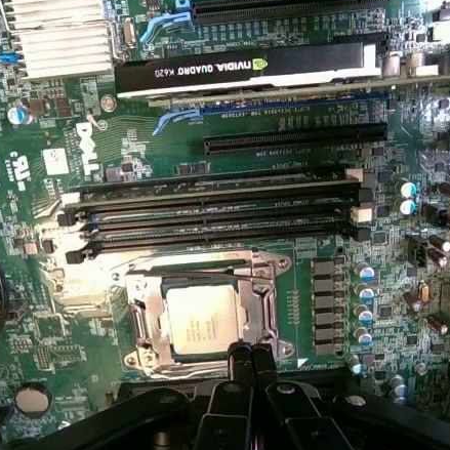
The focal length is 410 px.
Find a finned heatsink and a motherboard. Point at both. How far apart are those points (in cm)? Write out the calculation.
Finned heatsink: pixel (56, 19), depth ≈ 18.4 cm
Motherboard: pixel (163, 228), depth ≈ 21.8 cm
Offset in the image plane ≈ 10.5 cm
Depth offset = 21.8 − 18.4 = 3.4 cm
Total distance = √(offset in the image plane² + depth offset²) = √(10.5² + 3.4²) = 11.0 cm
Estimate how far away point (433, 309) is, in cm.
23.7
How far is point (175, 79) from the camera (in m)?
0.13
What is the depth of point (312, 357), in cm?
24.8
